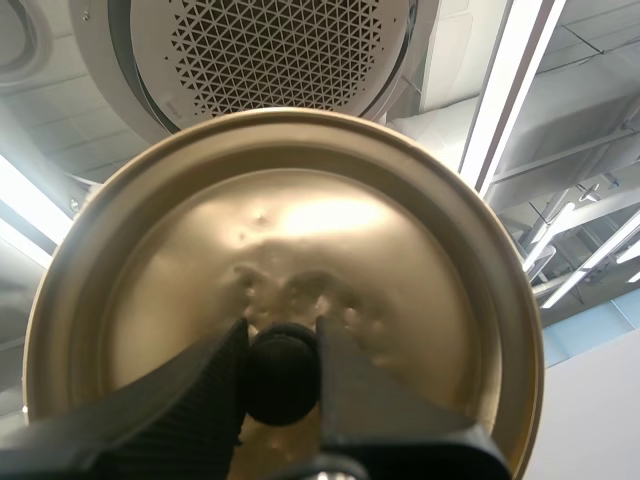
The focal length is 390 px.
pixel [427, 25] camera distance = 1.31 m.
pixel [58, 124] camera distance = 2.24 m.
pixel [199, 47] camera distance = 1.04 m.
pixel [95, 164] camera distance = 2.51 m.
pixel [461, 45] camera distance = 1.48 m.
